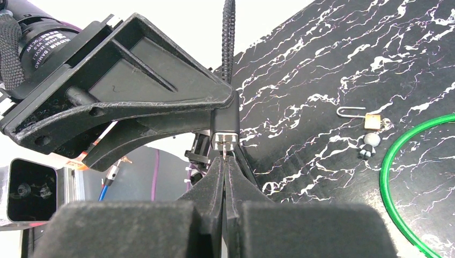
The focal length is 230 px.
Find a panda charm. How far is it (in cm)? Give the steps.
Pixel: (372, 139)
Endpoints: (363, 159), (375, 133)
Size in pixels = √((375 - 363)² + (159 - 133)²) = 29 px
Actual size ≈ 5.4 cm
Depth = focal length × actual size / size in pixels = 230 × 5.4 / 29 = 42.8 cm
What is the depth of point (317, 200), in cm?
45.0
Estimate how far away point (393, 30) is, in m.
0.507
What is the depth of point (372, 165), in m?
0.432
